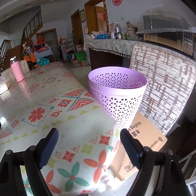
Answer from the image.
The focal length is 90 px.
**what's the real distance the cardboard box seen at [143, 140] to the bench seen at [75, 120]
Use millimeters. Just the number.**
351

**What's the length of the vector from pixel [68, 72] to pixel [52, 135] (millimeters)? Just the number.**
406

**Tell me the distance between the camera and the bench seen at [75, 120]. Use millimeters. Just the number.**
189

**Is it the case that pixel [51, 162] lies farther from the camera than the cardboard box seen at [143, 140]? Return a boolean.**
false

